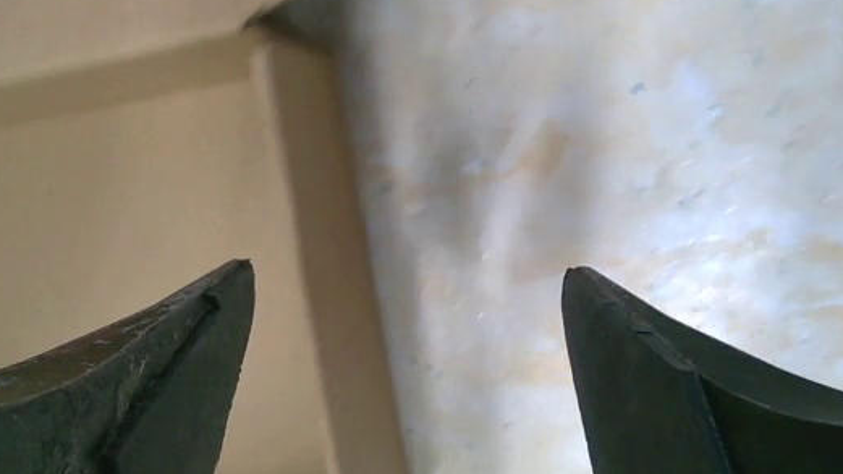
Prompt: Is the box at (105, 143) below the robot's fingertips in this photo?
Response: No

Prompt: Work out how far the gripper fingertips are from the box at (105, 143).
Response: About 0.178 metres

